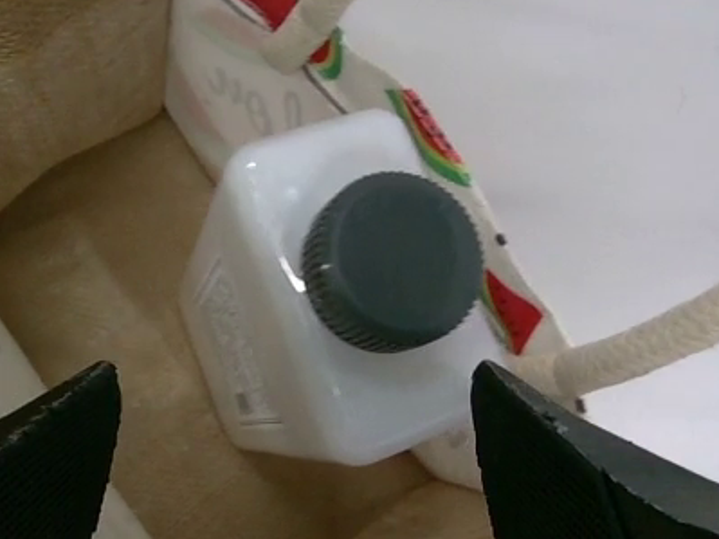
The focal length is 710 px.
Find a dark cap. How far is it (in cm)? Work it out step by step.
Location: (391, 253)
Edges: (306, 290), (474, 234)
Size in pixels = sqrt((474 - 306)^2 + (290 - 234)^2) = 177 px
Physical size ≈ 3.5 cm
Depth = focal length * physical size / size in pixels = 710 * 3.5 / 177 = 14.0 cm
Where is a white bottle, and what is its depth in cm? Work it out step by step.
Location: (336, 319)
Edges: (283, 135), (389, 455)
Size in pixels = sqrt((389 - 283)^2 + (455 - 135)^2) = 337 px
Physical size ≈ 7.3 cm
Depth = focal length * physical size / size in pixels = 710 * 7.3 / 337 = 15.4 cm
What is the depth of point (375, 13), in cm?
35.6
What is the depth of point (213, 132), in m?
0.273
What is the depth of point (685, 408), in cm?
35.4
